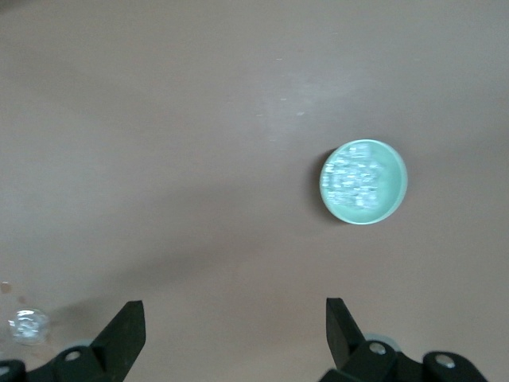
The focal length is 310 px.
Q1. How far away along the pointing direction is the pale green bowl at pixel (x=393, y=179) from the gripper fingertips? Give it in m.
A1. 0.346

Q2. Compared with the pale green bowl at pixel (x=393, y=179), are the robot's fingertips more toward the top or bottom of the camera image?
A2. bottom

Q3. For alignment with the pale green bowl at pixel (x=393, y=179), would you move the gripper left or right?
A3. right

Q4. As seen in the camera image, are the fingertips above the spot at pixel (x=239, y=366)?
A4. yes

